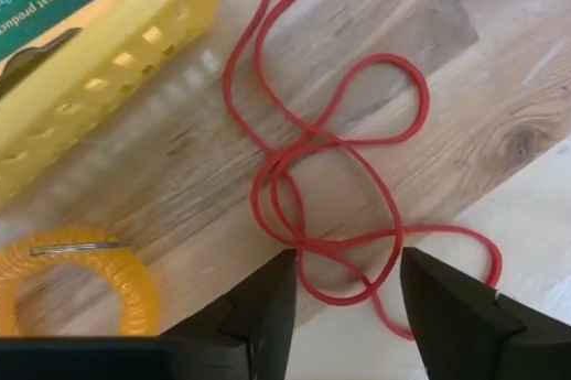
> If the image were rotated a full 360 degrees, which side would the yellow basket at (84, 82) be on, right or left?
left
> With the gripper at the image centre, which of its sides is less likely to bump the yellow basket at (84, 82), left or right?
right
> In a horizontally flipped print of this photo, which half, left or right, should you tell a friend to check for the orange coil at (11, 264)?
right
